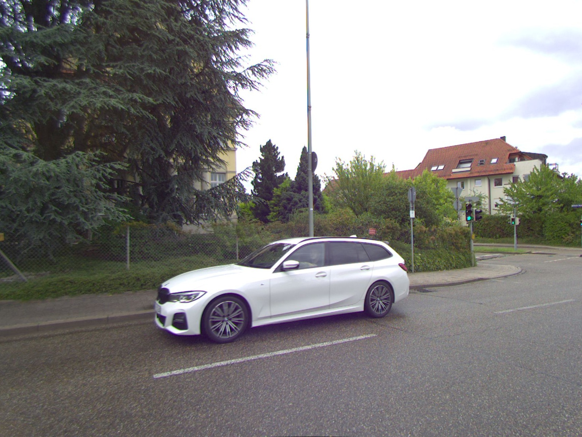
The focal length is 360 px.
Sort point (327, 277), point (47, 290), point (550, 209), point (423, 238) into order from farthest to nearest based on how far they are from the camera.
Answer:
point (550, 209) > point (423, 238) > point (47, 290) > point (327, 277)

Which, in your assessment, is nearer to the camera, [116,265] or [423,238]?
[116,265]

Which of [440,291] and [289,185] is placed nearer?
[440,291]

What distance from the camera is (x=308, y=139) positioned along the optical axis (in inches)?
429

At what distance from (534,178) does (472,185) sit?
10741 mm

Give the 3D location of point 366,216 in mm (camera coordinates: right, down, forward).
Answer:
(3113, -80, 14546)

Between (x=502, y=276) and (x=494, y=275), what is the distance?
443 millimetres

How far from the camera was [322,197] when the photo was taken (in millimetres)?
23834

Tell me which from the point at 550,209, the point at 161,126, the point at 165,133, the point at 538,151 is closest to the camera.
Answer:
the point at 161,126

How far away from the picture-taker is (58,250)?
39.5 ft

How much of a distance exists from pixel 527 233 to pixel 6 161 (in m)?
44.1

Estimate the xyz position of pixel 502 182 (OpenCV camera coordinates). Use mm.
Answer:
(27398, -4494, 44580)

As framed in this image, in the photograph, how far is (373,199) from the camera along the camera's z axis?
16.3 m

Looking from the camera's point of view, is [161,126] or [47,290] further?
[161,126]

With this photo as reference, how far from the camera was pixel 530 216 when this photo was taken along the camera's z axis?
1481 inches

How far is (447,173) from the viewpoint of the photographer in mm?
51079

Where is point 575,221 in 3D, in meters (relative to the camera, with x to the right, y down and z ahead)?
(29.44, 0.25, 35.18)

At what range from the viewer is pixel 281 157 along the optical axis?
25.6 m

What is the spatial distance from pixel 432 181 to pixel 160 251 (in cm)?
4480

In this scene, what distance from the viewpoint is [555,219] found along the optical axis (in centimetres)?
3557

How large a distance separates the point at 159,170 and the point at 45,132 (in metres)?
3.59

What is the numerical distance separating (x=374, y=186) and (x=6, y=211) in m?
14.8

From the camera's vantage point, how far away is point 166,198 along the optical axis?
12.9 meters
